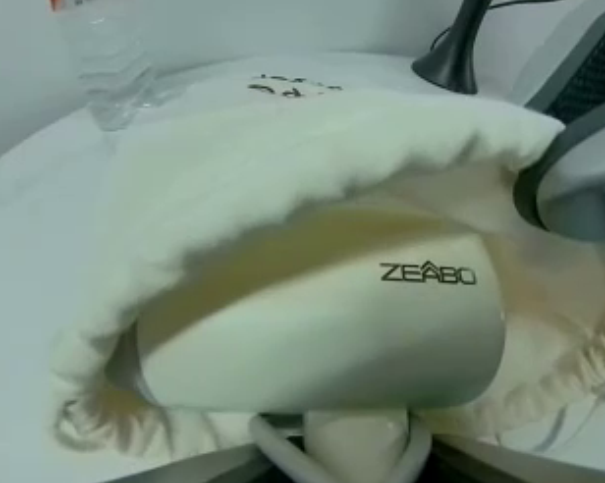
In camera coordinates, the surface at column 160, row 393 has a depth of 8 cm.
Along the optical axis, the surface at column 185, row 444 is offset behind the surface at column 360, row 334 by 2 cm.
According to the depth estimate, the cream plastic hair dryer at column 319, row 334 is 8 cm from the camera.
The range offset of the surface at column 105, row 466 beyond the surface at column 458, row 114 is 4 cm.
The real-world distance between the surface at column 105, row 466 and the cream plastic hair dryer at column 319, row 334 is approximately 12 cm.
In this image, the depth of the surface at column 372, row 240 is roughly 8 cm.
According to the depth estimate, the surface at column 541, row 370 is 10 cm from the camera.
